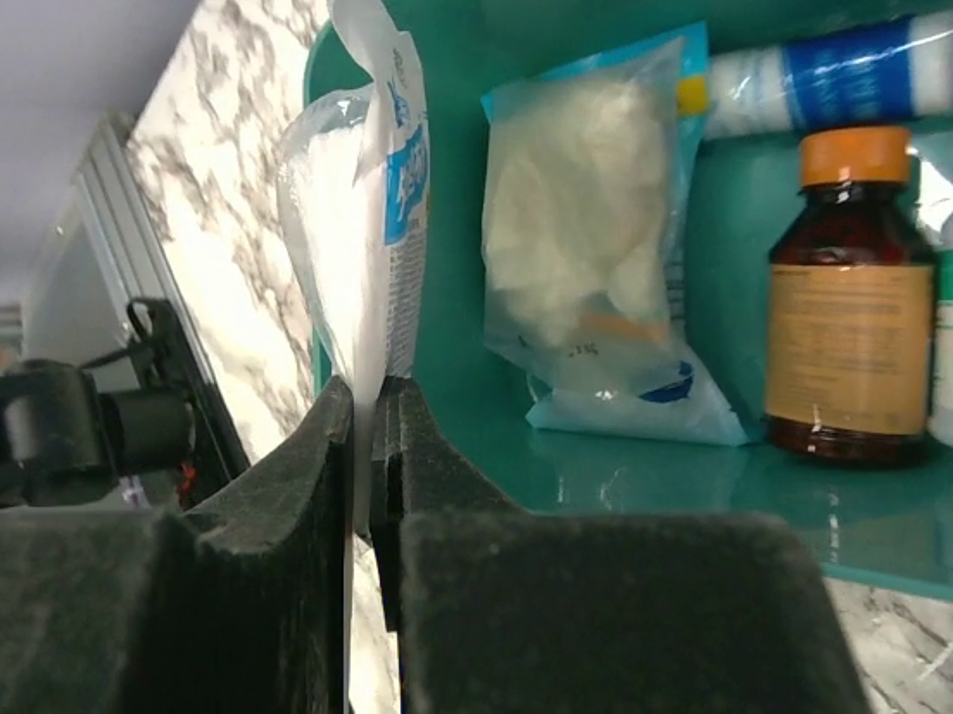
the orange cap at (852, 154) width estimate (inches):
0.6
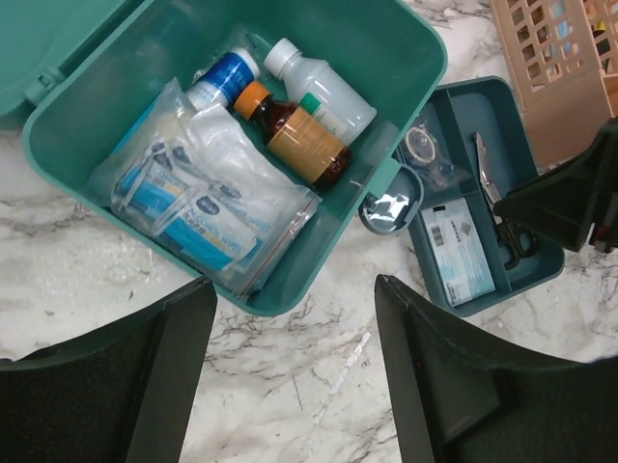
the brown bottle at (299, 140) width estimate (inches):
1.6
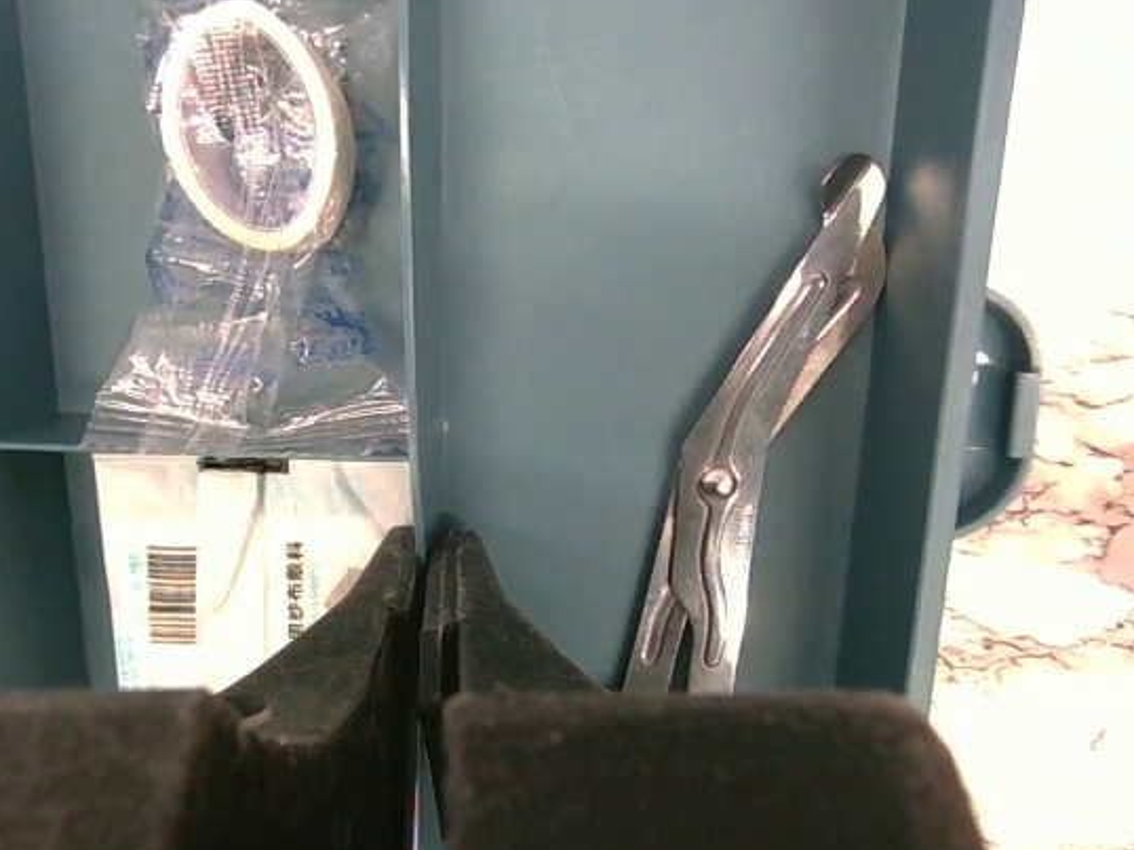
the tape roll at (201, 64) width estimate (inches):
1.2
